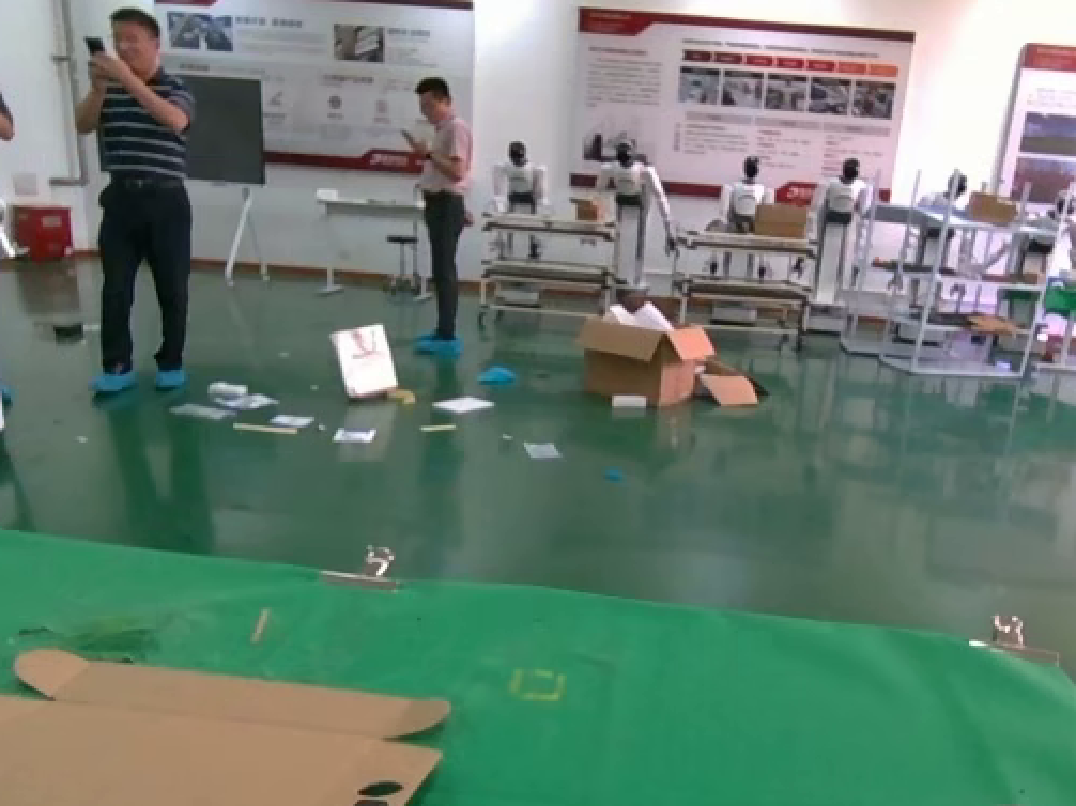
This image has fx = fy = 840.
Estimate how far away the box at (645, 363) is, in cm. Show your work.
Real span ≈ 58.4 cm
Edge pixels: (585, 357), (693, 368)
Apparent span = √((693 − 585)² + (368 − 357)²) = 109 px
Distance from the camera = focal length × real span / apparent span = 840 × 58.4 / 109 = 450.1 cm
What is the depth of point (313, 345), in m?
5.018
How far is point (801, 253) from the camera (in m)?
5.833
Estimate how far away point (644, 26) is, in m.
5.461
